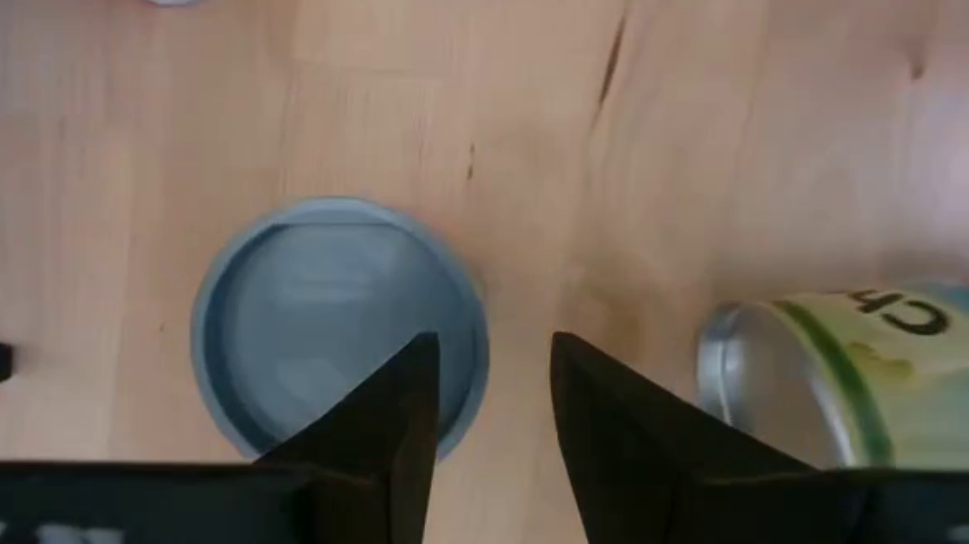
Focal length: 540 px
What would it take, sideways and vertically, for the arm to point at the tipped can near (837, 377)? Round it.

Right: 3 inches; down: 0 inches

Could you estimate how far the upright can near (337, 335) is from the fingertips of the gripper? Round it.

3 inches

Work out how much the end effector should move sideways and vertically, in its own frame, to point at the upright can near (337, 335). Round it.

Left: 2 inches; down: 1 inch

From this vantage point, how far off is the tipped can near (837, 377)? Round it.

4 inches

